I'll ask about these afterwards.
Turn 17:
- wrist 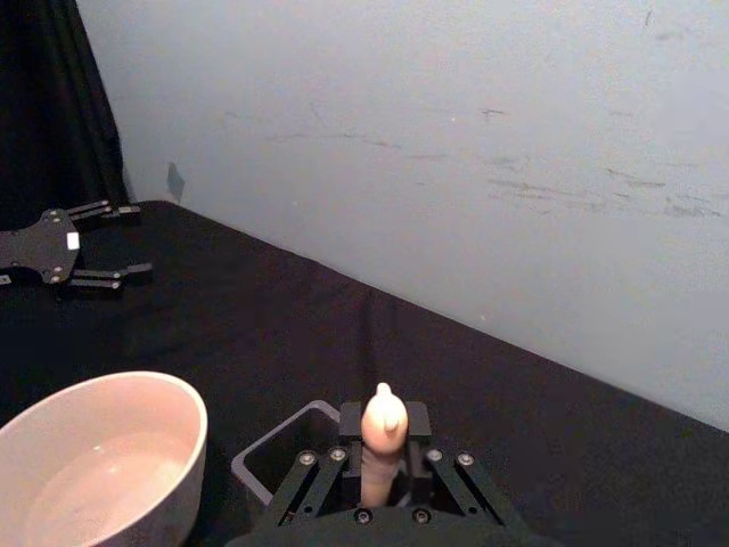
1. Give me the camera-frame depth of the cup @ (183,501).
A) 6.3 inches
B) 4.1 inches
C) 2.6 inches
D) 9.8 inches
D
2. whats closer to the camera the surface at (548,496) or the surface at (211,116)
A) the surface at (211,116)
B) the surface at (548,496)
B
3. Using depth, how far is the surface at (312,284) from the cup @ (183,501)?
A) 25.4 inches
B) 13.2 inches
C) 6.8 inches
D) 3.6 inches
B
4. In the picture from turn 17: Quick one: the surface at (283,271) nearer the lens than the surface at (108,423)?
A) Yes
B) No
B
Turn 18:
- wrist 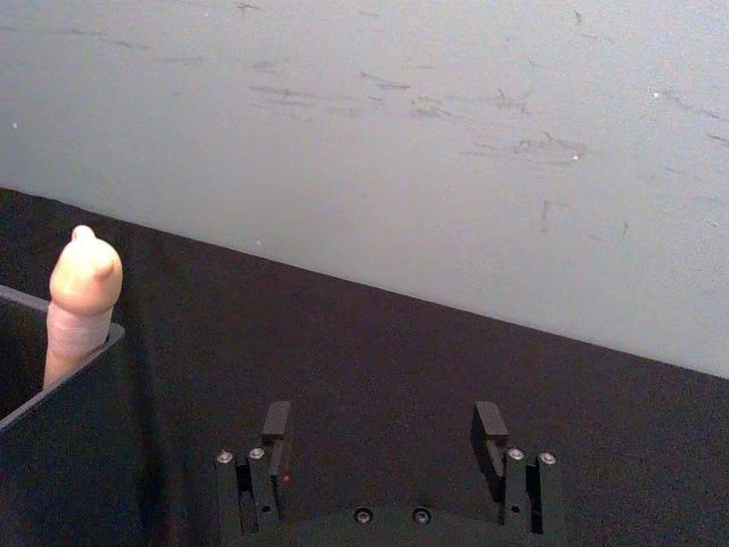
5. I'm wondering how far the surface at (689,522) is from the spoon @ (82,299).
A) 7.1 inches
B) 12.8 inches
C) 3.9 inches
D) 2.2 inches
B
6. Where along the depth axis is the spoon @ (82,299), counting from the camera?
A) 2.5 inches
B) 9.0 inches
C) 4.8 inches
C
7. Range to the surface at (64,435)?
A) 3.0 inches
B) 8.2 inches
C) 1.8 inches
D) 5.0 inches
D
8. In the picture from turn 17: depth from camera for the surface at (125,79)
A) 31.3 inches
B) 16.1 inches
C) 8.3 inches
A
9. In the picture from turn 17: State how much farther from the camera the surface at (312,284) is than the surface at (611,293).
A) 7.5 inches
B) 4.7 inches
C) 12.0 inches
A
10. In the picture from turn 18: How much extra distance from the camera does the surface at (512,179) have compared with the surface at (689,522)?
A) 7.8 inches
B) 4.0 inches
B
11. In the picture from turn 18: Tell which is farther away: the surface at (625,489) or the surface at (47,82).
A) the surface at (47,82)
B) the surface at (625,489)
A
